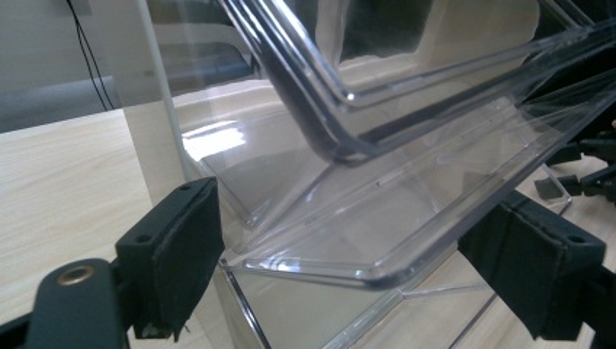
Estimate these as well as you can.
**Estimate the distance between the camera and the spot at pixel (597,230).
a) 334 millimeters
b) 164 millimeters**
a) 334 millimeters

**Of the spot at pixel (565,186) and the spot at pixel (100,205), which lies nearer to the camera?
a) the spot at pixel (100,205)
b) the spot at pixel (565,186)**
a) the spot at pixel (100,205)

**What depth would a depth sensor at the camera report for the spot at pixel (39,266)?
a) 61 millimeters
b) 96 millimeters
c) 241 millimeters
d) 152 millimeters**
c) 241 millimeters

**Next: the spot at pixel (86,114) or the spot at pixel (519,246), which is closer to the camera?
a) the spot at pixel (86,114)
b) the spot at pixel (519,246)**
b) the spot at pixel (519,246)

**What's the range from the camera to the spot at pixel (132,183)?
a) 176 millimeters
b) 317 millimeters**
b) 317 millimeters

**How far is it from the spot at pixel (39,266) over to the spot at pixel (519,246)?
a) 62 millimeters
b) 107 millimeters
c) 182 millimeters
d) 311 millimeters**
d) 311 millimeters

